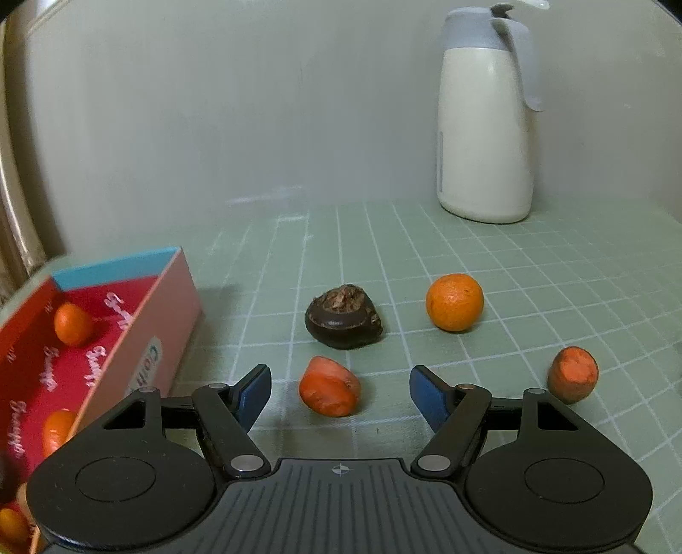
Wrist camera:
In terms of distance to the camera, between point x=123, y=325 and point x=159, y=136 the larger belongs to point x=159, y=136.
From point x=417, y=357 to point x=461, y=174 it is 24 centimetres.
Point x=446, y=253 is at a depth of 29 centimetres.
The depth of point x=461, y=174 is 32 centimetres.
The z-distance from the camera to point x=518, y=141 is 28 centimetres.
Point x=417, y=357 sits 19 centimetres from the camera.
The estimated depth of point x=289, y=209 from the camera is 43 centimetres.
